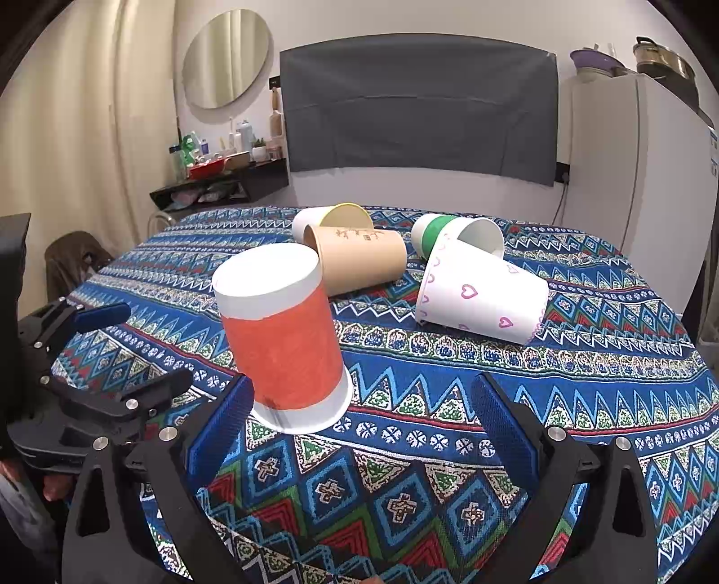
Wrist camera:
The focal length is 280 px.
> I need to know which is nearer the camera, point (272, 323) or point (321, 451). Format: JSON
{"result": "point (272, 323)"}
> I need to know which is nearer the camera, point (190, 421) or point (568, 371). Format: JSON
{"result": "point (190, 421)"}
> I need to know which is nearer the camera, point (152, 263) or point (137, 393). Format: JSON
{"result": "point (137, 393)"}
> camera to point (576, 382) distance pls
Report lengths in centimeters. Format: JSON
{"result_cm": 15.4}
> What is the Euclidean distance between point (137, 393) and point (576, 382) in centimeters? Format: JSON
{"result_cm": 28.6}
